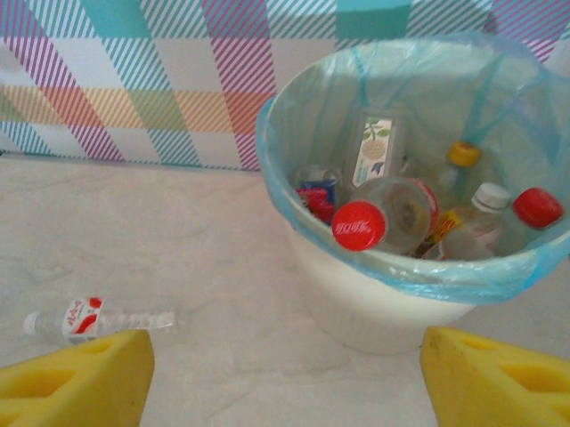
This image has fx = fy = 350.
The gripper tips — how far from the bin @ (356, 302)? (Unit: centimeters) I'd put it at 24.1 cm.
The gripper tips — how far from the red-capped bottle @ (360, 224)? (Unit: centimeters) I'd put it at 12.3 cm.
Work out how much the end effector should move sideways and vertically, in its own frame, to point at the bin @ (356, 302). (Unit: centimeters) Aligning the claw with the bin @ (356, 302) in the gripper frame takes 6.7 cm right and 14.1 cm down.
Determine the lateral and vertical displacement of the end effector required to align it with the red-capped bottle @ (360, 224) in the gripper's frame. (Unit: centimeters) Move the gripper 4.4 cm right and 2.3 cm down.
